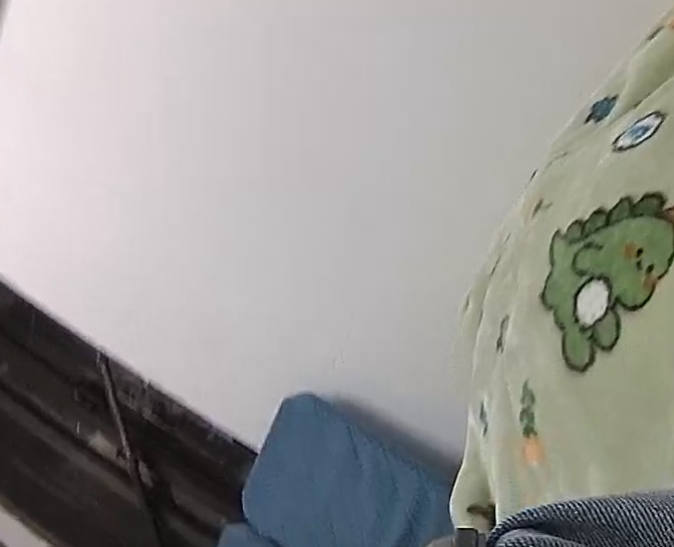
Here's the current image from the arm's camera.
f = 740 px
Query: Tell me the distance from the viewpoint to the point at [114, 426]. Answer in m.
Result: 1.76
Query: From where this photo was taken, how far away is the point at [365, 131] (m)?
Result: 1.22
Query: Work out how far the point at [114, 409] is from the camera's viewpoint. Answer in m.
Result: 1.73
Query: Along the viewing direction, how far away is the point at [389, 480] (m)?
Result: 1.30
